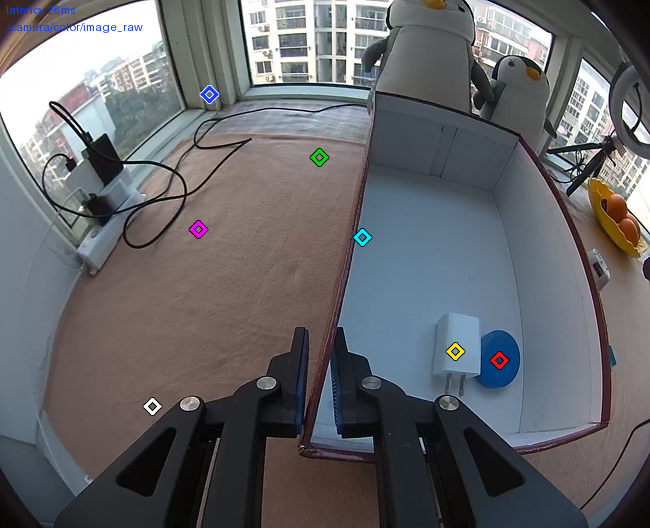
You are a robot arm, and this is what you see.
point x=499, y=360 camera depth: 16 centimetres
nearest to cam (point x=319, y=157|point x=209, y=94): point x=319, y=157
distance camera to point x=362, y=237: 24 centimetres
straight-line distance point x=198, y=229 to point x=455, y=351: 28 centimetres
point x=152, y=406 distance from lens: 16 centimetres
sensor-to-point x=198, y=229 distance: 25 centimetres
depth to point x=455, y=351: 16 centimetres
